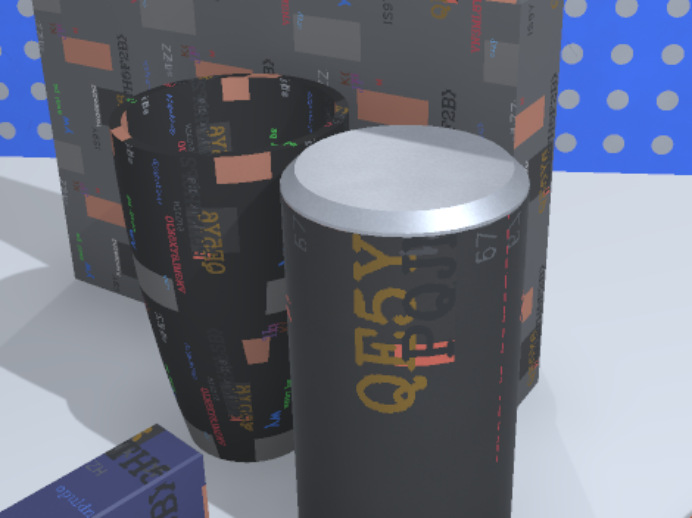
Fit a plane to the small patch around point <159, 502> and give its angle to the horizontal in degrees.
90
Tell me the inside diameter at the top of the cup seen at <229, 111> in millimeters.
68
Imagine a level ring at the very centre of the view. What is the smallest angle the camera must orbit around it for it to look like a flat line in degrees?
28
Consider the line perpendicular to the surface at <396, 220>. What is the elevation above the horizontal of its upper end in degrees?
45
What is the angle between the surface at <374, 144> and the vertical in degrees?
90
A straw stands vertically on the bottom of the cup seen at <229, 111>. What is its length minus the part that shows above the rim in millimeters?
113
